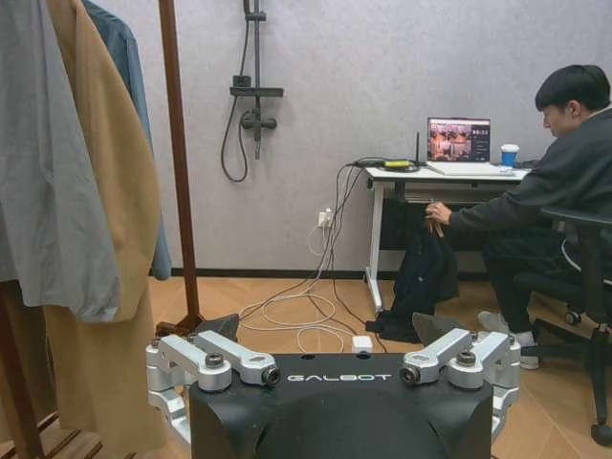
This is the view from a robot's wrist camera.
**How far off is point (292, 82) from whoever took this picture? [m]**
Looks like 2.05 m.

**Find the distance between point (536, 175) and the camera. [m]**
That's 1.30 m.

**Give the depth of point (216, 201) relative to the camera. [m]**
The camera is 2.24 m from point (216, 201).

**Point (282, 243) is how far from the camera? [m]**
2.33 m, roughly.

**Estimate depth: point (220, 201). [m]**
The camera is 2.24 m from point (220, 201).

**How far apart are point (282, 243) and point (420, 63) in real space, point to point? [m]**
1.28 m

